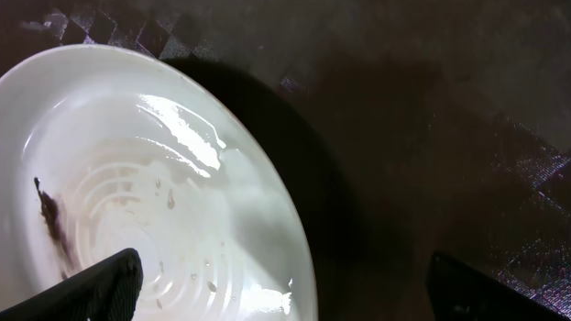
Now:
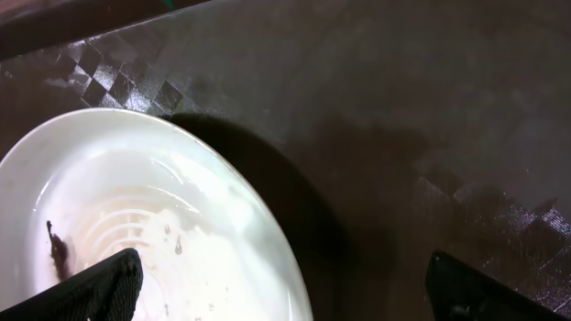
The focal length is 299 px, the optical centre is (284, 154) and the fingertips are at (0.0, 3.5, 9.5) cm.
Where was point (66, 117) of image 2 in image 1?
[40, 57]
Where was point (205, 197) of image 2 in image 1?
[198, 147]
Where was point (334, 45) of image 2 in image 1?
out of view
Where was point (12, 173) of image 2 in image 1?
out of view
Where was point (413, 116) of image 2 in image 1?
[430, 45]
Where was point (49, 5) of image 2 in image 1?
out of view
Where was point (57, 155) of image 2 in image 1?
[37, 104]
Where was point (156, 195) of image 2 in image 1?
[145, 147]
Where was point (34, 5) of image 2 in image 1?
out of view
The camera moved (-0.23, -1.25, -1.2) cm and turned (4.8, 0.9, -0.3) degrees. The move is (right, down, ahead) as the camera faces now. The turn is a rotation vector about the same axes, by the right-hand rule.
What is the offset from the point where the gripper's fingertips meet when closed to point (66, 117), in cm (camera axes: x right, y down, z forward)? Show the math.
In image 1: (40, 57)
Lens distortion: small
Corrected for the turn = (40, 57) rotated by (-4.8, -0.9, 0.3) degrees = (38, 82)
Shift in y = 82 − 117 = -35 px
Pixels from centre = 82 − 154 = -72 px
Depth = (focal length × move down − pixels from centre × move ahead) ÷ shift = (299 × (-1.25) − (-72) × (-1.2)) ÷ (-35) = (-373.75 − 86.4) ÷ (-35) = -460.15 ÷ (-35) = 13.1 cm
Right of the camera ≈ -9.7 cm
Down from the camera ≈ -1.6 cm
Offset = (right, down, depth) − fingertips = (-9.7, -1.6, 13.1) − (0.0, 3.5, 9.5) = (-9.7, -5.1, 3.6) cm
Between the fingers? no
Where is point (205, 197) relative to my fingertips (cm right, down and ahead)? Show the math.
In image 1: (198, 147)
Lens distortion: small
Corrected for the turn = (198, 147) rotated by (-4.8, -0.9, 0.3) degrees = (193, 172)
Shift in y = 172 − 197 = -25 px
Pixels from centre = 172 − 154 = 18 px
Depth = (focal length × move down − pixels from centre × move ahead) ÷ shift = (299 × (-1.25) − 18 × (-1.2)) ÷ (-25) = (-373.75 − (-21.6)) ÷ (-25) = -352.15 ÷ (-25) = 14.1 cm
Right of the camera = (x − centre x) × depth ÷ focal length = (205 − 284) × 14.1 ÷ 299 = -3.7 cm
Down from the camera = (y − centre y) × depth ÷ focal length = (197 − 154) × 14.1 ÷ 299 = 2.0 cm
Offset = (right, down, depth) − fingertips = (-3.7, 2.0, 14.1) − (0.0, 3.5, 9.5) = (-3.7, -1.5, 4.6) cm
Between the fingers? no
